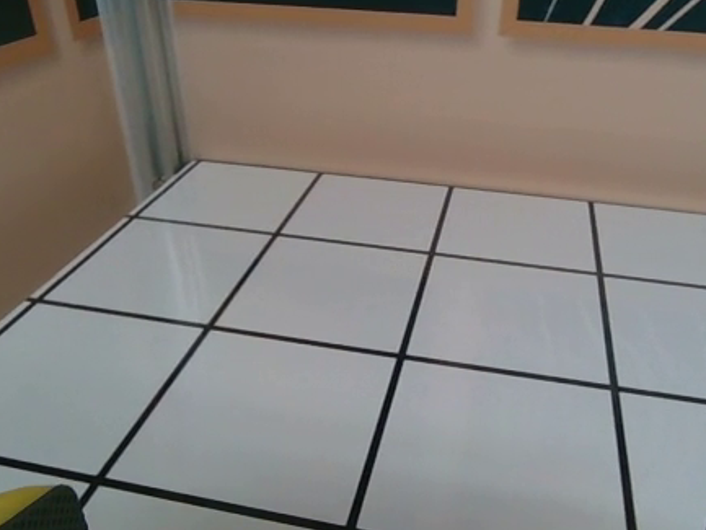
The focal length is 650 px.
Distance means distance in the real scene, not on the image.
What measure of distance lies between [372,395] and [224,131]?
0.320 metres

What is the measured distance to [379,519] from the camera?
0.231m

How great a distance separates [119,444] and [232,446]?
4.6 centimetres

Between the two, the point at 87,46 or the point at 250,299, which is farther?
the point at 87,46

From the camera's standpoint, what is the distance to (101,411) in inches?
11.05

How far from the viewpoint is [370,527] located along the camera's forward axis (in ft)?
0.748

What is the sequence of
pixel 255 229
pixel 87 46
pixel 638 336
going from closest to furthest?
pixel 638 336
pixel 255 229
pixel 87 46

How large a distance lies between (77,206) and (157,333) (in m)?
0.174

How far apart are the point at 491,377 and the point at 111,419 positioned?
0.168 meters

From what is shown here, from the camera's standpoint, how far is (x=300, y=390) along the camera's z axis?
0.291 metres

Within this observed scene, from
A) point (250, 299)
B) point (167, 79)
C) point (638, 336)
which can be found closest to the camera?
point (638, 336)

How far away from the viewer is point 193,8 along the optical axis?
19.40 inches

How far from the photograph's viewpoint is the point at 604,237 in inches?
16.11

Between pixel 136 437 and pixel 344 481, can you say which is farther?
pixel 136 437

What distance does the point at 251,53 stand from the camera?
0.498m

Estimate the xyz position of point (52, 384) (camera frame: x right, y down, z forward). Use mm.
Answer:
(-136, 54, 297)

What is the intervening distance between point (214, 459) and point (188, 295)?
0.121 metres

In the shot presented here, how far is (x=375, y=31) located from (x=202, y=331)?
261mm

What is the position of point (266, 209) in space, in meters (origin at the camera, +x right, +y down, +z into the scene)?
(-0.058, -0.037, 0.445)

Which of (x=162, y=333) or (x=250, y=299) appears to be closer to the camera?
(x=162, y=333)

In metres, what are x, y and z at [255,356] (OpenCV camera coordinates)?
(-0.047, 0.044, 0.312)

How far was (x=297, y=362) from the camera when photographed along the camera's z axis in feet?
1.006

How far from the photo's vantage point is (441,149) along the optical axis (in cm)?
49.7
